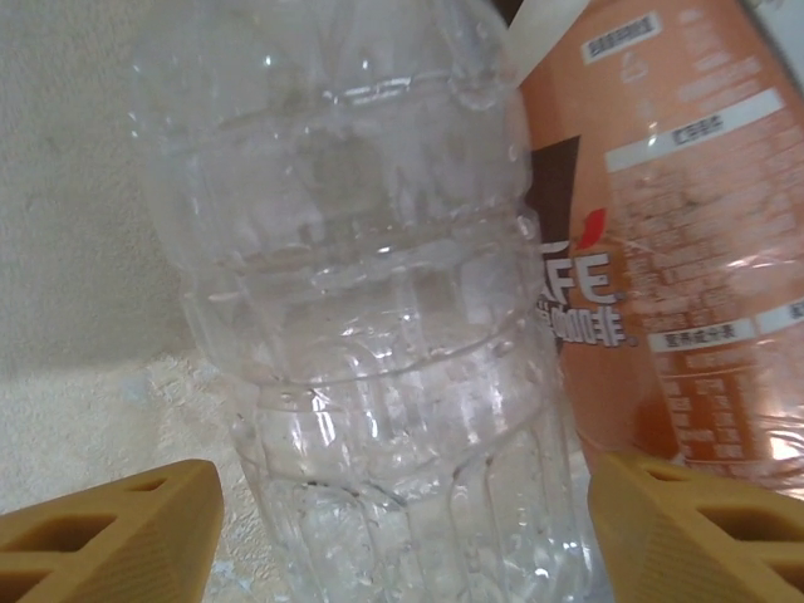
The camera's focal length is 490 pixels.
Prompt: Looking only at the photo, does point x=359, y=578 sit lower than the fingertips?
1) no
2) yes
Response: 2)

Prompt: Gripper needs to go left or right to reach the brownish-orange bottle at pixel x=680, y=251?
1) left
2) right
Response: 2)

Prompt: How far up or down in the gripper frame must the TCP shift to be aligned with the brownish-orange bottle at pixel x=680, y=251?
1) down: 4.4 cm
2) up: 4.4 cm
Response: 2)

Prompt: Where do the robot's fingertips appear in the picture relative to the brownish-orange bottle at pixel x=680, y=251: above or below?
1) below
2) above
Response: 1)

